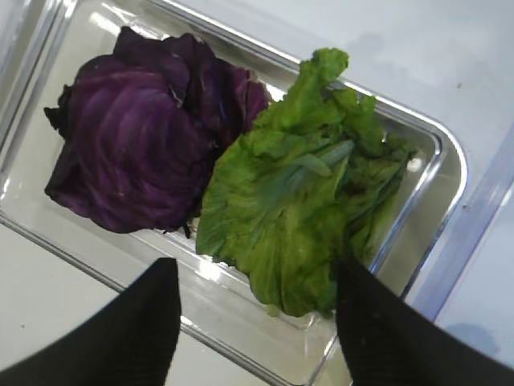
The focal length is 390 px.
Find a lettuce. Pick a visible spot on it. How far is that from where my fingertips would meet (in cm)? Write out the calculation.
Where the fingertips would meet: at (258, 289), depth ≈ 11.9 cm
Lettuce: at (301, 198), depth ≈ 19.1 cm
Forward = object depth − fingertip depth = 19.1 − 11.9 = 7.2 cm
Right of the fingertips ≈ 2.1 cm
Down from the fingertips ≈ -2.5 cm
Total distance = √(forward² + right² + down²) = √(7.2² + 2.1² + (-2.5)²) = 7.9 cm
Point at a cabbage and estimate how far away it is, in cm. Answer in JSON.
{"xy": [132, 133], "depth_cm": 19.4}
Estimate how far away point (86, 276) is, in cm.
25.1
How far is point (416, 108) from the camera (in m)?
0.212
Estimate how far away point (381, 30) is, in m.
0.213
